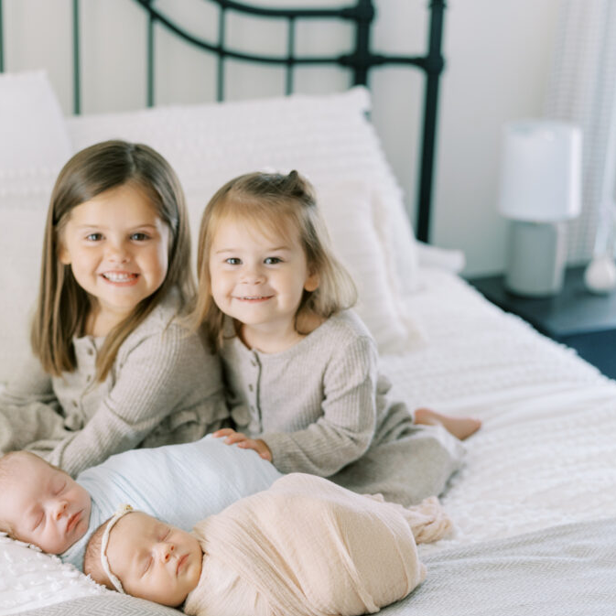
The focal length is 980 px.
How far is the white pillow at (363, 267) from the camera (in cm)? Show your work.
Opposite edges: (337, 181), (399, 353)
Physical size ≈ 37.2 cm
Apparent size = √((399 - 337)² + (353 - 181)²) = 183 px
Distance from the camera = focal length × physical size / apparent size = 980 × 37.2 / 183 = 199.2 cm
